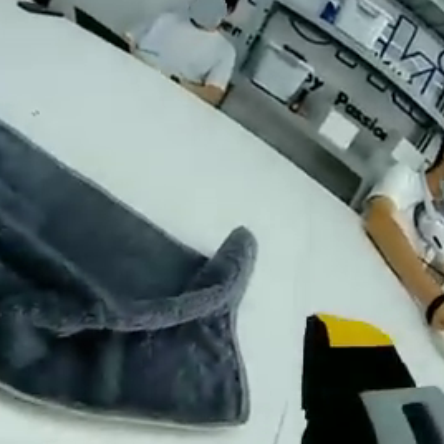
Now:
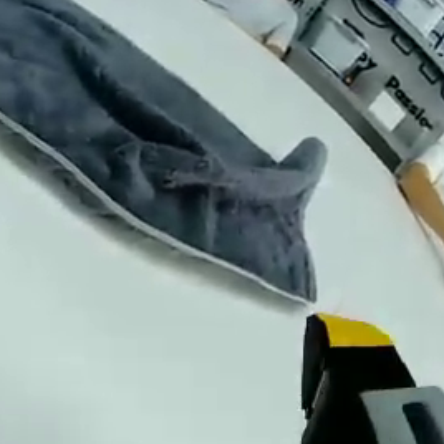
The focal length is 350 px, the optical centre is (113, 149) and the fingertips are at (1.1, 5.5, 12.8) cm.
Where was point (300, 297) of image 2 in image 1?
[228, 424]
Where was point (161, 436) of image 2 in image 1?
out of view
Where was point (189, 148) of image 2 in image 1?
[79, 295]
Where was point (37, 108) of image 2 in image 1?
out of view
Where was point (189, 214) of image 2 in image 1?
[88, 363]
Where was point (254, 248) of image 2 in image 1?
[170, 382]
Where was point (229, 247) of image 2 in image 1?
[138, 390]
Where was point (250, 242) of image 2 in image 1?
[165, 375]
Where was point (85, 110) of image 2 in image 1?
out of view
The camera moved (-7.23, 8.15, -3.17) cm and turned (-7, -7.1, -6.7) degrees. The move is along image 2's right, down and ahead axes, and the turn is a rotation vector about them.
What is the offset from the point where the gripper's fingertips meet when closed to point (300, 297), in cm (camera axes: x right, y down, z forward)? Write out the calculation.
Match in image 1: (228, 424)
Lens distortion: too large to triangulate
Depth ≈ 27.0 cm
Right of the camera ≈ 17.3 cm
Down from the camera ≈ 13.7 cm
Offset = (right, down, depth) − fingertips = (17.3, 13.7, 27.0) − (1.1, 5.5, 12.8) = (16.2, 8.2, 14.2) cm
Between the fingers? no
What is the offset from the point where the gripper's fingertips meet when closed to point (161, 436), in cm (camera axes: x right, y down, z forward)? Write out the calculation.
Match in image 1: out of view, so can't triangulate
Depth ≈ 15.6 cm
Right of the camera ≈ 2.9 cm
Down from the camera ≈ 17.3 cm
Offset = (right, down, depth) − fingertips = (2.9, 17.3, 15.6) − (1.1, 5.5, 12.8) = (1.8, 11.8, 2.8) cm
Between the fingers? no
